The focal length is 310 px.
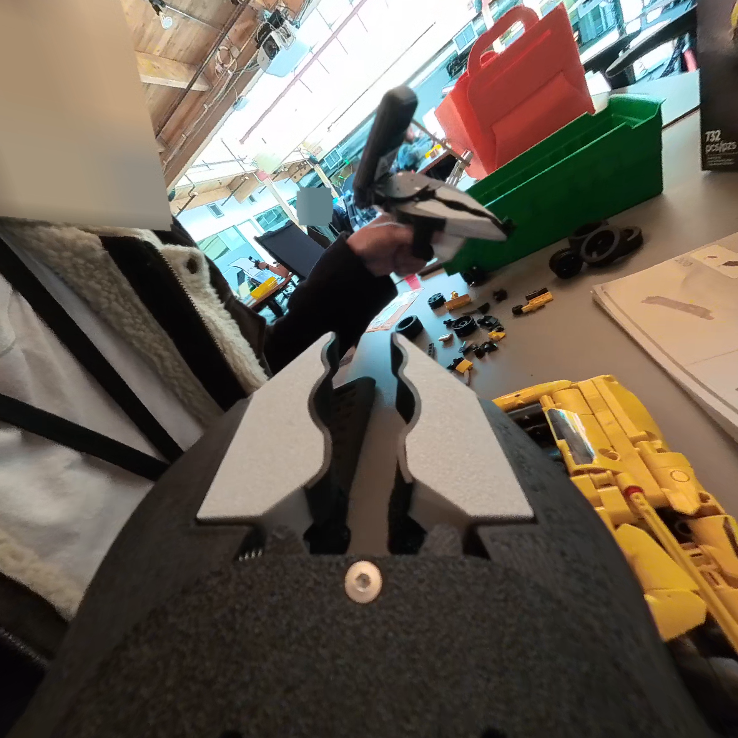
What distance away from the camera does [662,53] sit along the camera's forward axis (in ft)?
8.949

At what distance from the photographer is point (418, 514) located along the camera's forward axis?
72 mm

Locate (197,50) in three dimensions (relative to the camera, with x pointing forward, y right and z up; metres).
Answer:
(3.747, -2.077, 3.859)

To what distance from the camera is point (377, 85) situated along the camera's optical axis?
4994 mm

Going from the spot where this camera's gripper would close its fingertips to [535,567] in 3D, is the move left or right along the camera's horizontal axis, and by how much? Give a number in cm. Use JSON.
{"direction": "right", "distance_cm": 3.0}

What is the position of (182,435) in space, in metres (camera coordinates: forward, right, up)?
(0.288, -0.174, -0.062)

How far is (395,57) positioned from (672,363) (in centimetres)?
648.6

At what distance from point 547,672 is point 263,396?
85 mm

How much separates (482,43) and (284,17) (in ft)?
13.642

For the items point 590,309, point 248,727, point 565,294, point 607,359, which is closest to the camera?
point 248,727

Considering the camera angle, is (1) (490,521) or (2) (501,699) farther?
(1) (490,521)

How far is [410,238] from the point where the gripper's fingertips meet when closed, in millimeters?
261

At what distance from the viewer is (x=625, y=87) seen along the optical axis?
0.901m

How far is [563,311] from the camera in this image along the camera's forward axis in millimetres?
339

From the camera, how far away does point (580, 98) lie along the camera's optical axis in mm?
786

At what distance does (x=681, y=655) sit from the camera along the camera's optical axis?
106 millimetres

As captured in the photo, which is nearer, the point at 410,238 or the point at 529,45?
the point at 410,238

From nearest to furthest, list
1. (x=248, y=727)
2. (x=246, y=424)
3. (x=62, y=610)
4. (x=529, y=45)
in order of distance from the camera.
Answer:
(x=248, y=727) < (x=246, y=424) < (x=62, y=610) < (x=529, y=45)

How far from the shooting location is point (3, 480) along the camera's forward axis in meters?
0.187

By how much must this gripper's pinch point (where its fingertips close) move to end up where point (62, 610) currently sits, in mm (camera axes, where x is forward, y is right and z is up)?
(29, -179, -157)

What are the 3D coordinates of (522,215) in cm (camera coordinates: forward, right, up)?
(44.5, 22.1, 22.0)

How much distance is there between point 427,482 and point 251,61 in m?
5.337

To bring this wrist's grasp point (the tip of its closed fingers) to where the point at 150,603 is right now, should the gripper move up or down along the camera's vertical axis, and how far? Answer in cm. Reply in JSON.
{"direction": "down", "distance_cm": 5.4}

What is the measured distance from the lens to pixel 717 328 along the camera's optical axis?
0.221 meters

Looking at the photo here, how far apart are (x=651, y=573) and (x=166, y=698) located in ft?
0.467

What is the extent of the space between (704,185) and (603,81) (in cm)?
100.3
